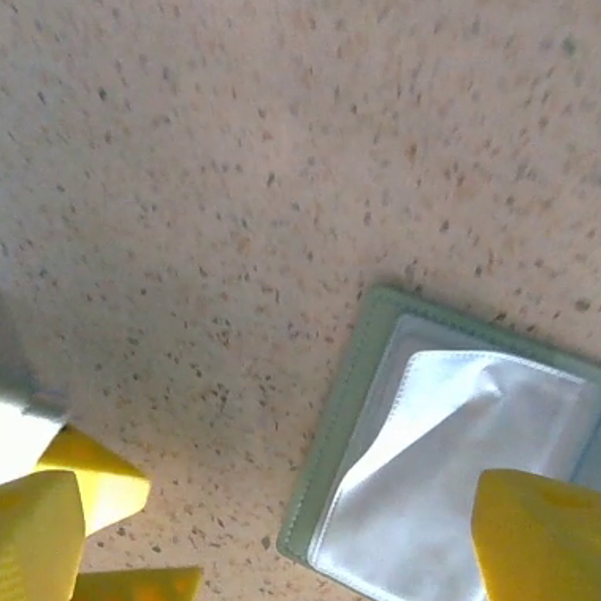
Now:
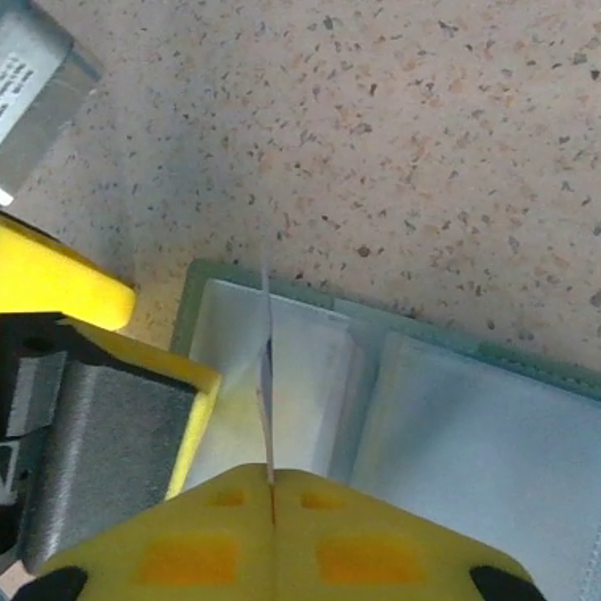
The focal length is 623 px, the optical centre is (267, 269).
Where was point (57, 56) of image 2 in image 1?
moved
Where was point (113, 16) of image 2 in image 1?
out of view
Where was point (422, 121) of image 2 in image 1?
out of view
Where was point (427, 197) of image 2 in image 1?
out of view
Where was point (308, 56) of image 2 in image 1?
[536, 79]
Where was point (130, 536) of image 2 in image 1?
on the gripper
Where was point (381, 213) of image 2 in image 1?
out of view
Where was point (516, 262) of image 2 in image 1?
out of view
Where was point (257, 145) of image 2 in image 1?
[456, 166]
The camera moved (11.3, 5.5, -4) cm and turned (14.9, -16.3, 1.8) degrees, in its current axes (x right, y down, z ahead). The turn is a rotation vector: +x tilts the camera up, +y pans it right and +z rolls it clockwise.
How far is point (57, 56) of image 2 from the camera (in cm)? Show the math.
Same point in image 1: it moved, so can't triangulate
Depth ≈ 13.2 cm
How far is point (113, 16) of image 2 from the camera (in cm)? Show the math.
Same point in image 1: out of view, so can't triangulate
Depth ≈ 26.1 cm
